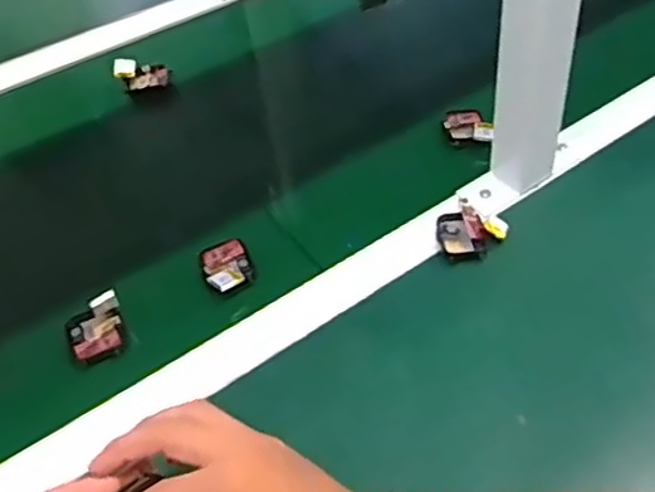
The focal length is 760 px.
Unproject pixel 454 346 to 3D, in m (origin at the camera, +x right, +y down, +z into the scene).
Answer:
(0.095, 0.075, 0.562)

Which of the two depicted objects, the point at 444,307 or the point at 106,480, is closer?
the point at 106,480

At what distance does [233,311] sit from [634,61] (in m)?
1.376

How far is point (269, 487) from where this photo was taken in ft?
1.347

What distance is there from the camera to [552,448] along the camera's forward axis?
528mm

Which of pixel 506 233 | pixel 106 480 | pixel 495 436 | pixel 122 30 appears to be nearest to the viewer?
pixel 106 480

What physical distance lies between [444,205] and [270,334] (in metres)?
0.169

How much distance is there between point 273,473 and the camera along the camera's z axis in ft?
1.371

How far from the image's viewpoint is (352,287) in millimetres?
582

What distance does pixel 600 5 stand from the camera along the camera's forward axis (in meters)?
1.944

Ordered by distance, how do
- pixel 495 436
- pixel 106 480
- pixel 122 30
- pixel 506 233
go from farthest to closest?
pixel 122 30 > pixel 506 233 > pixel 495 436 > pixel 106 480

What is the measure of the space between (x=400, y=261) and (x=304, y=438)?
14.9 centimetres

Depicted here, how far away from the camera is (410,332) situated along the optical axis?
0.563 m

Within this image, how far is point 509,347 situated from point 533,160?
0.512 ft

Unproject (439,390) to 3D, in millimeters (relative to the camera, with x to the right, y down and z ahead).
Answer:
(82, 105, 552)

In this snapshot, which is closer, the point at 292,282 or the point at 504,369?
the point at 504,369

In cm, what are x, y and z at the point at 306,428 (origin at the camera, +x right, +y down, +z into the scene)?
(-1.4, 12.8, 54.5)

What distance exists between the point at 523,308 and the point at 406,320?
89mm

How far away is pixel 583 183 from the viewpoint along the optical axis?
1.939 feet

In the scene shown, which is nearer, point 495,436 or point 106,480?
point 106,480

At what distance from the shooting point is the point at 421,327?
0.565 metres

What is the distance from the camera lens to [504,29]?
0.544 m

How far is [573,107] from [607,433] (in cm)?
150.9
